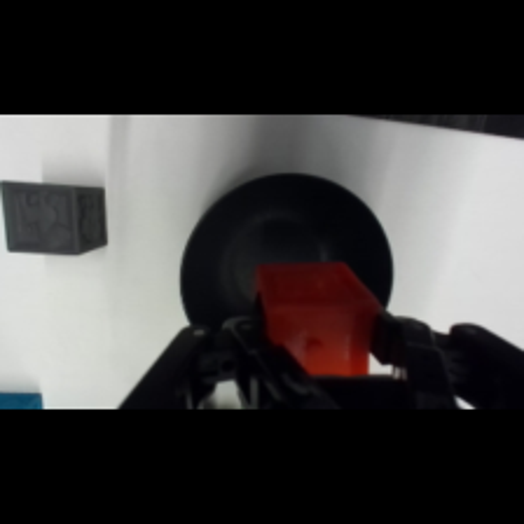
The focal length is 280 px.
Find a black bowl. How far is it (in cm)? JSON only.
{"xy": [279, 218], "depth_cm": 27.8}
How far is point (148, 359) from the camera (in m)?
0.302
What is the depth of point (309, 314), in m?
0.125
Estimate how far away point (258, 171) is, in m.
0.269
